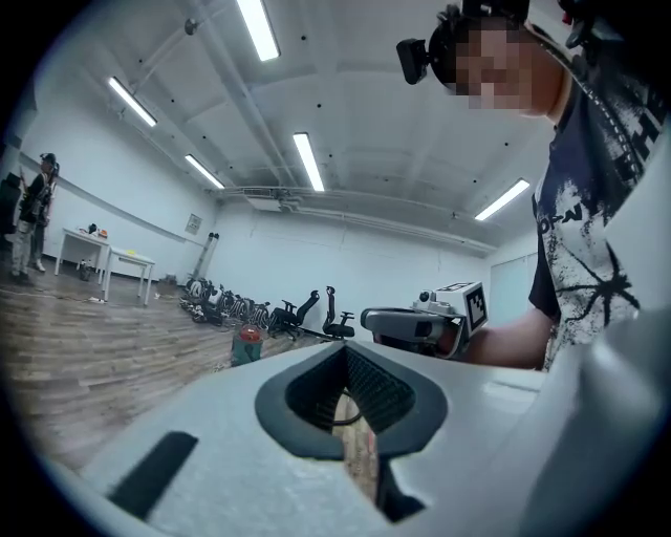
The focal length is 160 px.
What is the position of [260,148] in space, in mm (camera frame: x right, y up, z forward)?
(-1514, 2210, 2400)

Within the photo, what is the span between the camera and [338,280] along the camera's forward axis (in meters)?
3.638

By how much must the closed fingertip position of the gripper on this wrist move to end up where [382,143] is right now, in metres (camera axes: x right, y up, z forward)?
(0.738, 2.290, 2.319)

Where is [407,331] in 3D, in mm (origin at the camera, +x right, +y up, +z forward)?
(80, -80, 176)

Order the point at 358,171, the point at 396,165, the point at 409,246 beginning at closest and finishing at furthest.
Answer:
the point at 396,165 → the point at 358,171 → the point at 409,246

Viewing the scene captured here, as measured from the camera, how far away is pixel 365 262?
3695 mm

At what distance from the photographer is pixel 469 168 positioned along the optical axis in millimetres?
2293

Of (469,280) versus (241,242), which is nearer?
(469,280)

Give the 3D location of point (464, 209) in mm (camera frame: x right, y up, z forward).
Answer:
(3225, 1475, 3402)

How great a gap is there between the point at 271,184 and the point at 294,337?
383.0cm

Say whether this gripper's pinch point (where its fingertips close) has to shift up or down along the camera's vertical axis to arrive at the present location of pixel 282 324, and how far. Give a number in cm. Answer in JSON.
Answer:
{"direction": "down", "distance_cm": 118.6}

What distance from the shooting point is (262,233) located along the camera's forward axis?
4.105 m

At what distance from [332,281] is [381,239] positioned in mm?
1554

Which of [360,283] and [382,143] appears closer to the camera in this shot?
[382,143]

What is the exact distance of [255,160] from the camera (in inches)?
118.63

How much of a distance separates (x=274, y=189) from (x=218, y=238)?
100.63 inches

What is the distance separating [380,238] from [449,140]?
2529 millimetres

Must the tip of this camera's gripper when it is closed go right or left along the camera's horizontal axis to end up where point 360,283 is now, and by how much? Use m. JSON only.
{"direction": "right", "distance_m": 0.426}

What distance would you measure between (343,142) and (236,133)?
2.134 metres

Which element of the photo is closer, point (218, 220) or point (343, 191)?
point (343, 191)

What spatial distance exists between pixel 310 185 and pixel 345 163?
1005mm

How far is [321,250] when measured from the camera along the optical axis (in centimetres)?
385.6

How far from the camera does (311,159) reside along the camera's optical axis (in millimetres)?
2057

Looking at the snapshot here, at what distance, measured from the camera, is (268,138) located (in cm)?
231.8

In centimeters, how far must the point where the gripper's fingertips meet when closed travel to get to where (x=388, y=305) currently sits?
356.9

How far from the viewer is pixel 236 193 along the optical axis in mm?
3661

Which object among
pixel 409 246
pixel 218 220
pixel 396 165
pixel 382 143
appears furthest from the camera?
pixel 218 220
